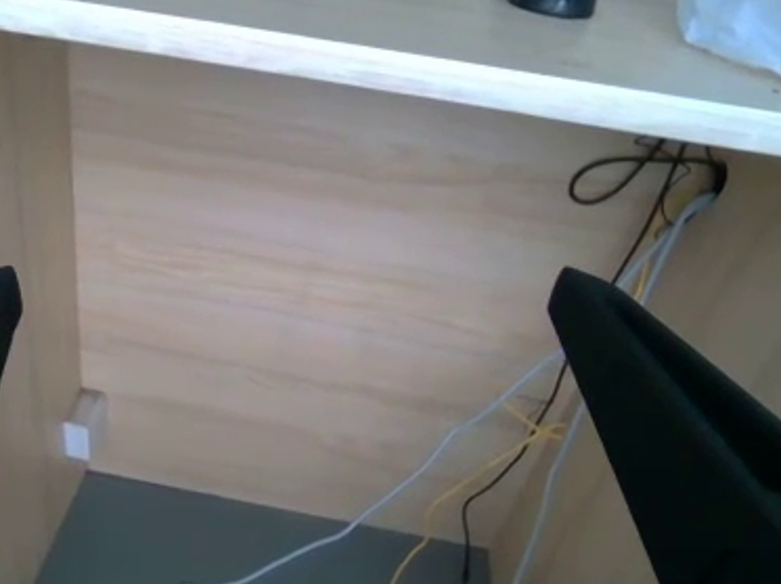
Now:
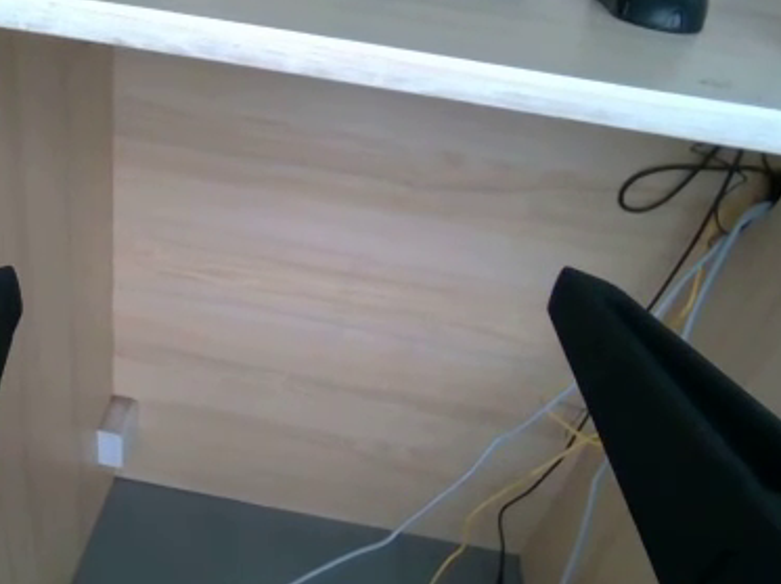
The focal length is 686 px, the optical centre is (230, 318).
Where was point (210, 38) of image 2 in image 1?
[75, 20]
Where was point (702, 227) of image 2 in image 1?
[650, 218]
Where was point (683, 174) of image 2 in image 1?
[631, 166]
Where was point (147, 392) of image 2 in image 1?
[115, 385]
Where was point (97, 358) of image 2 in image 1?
[59, 350]
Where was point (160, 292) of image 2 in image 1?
[121, 284]
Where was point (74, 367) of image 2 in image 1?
[31, 357]
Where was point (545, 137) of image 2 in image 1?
[493, 129]
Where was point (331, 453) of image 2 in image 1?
[297, 446]
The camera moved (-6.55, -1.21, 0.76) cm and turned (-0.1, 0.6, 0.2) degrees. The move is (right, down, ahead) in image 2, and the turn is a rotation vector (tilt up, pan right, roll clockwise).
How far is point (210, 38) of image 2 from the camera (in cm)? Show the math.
Same point in image 1: (75, 20)
Lens distortion: small
With the camera's turn undone = (75, 20) rotated by (0.1, -0.6, -0.2) degrees = (66, 18)
Disparity in x = 66 - 210 = -144 px
Pixels from centre = 66 - 230 = -164 px
Depth = (focal length · move right - pixels from centre · move ahead) / disparity = (686 · (-6.55) - (-164) · 0.76) / (-144) = (-4493.3 - (-124.64)) / (-144) = -4368.66 / (-144) = 30.3 cm
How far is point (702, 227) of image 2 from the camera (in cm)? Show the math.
Same point in image 1: (650, 218)
Lens distortion: too large to triangulate
Estimated depth ≈ 76.4 cm
